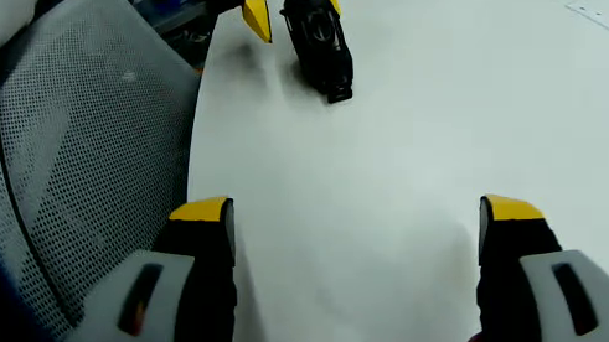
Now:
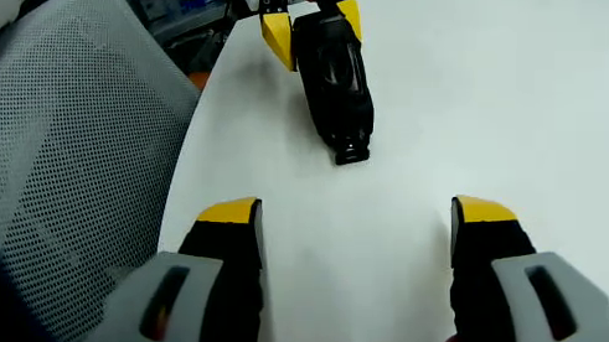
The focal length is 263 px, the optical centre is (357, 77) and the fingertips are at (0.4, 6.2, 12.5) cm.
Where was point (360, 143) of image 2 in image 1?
[345, 85]
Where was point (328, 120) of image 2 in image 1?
[318, 71]
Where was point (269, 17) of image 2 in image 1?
[252, 1]
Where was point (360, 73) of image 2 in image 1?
[340, 34]
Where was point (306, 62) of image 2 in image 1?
[298, 28]
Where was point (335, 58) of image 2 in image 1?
[320, 23]
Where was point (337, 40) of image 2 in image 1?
[321, 8]
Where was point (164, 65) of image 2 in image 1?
[166, 53]
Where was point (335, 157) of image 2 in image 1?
[327, 99]
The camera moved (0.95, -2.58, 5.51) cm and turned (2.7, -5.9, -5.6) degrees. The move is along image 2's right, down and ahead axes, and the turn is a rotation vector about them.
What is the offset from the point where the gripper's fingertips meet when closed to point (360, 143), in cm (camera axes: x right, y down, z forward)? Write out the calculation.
Same point in image 1: (345, 85)
Lens distortion: small
Corrected for the turn = (345, 85) rotated by (-2.7, 5.9, 5.6) degrees = (371, 98)
Shift in y = 98 - 143 = -45 px
Pixels from centre = 98 - 77 = 21 px
Depth = (focal length * move down - pixels from centre * move ahead) / shift = (263 * (-2.58) - 21 * 5.51) / (-45) = (-678.54 - 115.71) / (-45) = -794.25 / (-45) = 17.6 cm
Right of the camera = (x - centre x) * depth / focal length = (360 - 357) * 17.6 / 263 = 0.2 cm
Down from the camera = (y - centre y) * depth / focal length = (143 - 77) * 17.6 / 263 = 4.4 cm
From the fingertips = (right, down, depth) - fingertips = (0.2, 4.4, 17.6) - (0.4, 6.2, 12.5) = (-0.2, -1.8, 5.1) cm
Would the fingertips close on that exact spot? no
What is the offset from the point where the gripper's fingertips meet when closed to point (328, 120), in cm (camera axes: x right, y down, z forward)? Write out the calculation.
Same point in image 1: (318, 71)
Lens distortion: small
Corrected for the turn = (318, 71) rotated by (-2.7, 5.9, 5.6) degrees = (345, 81)
Shift in y = 81 - 120 = -39 px
Pixels from centre = 81 - 77 = 4 px
Depth = (focal length * move down - pixels from centre * move ahead) / shift = (263 * (-2.58) - 4 * 5.51) / (-39) = (-678.54 - 22.04) / (-39) = -700.58 / (-39) = 18.0 cm
Right of the camera = (x - centre x) * depth / focal length = (328 - 357) * 18.0 / 263 = -2.0 cm
Down from the camera = (y - centre y) * depth / focal length = (120 - 77) * 18.0 / 263 = 2.9 cm
From the fingertips = (right, down, depth) - fingertips = (-2.0, 2.9, 18.0) - (0.4, 6.2, 12.5) = (-2.4, -3.3, 5.5) cm
Would the fingertips close on that exact spot? no
